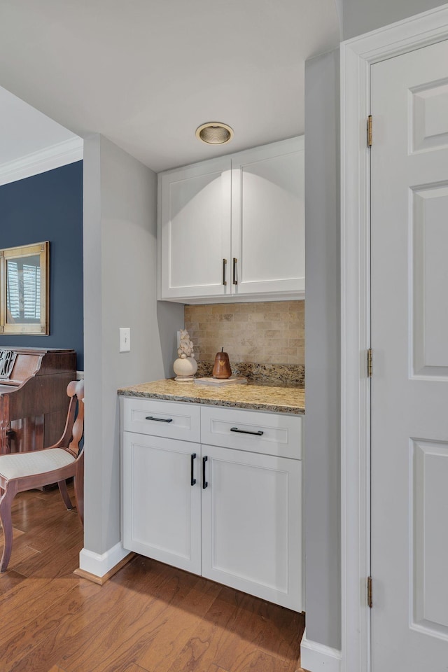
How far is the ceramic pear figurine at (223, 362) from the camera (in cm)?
211.9
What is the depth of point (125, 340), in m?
1.945
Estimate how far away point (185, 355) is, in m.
2.207
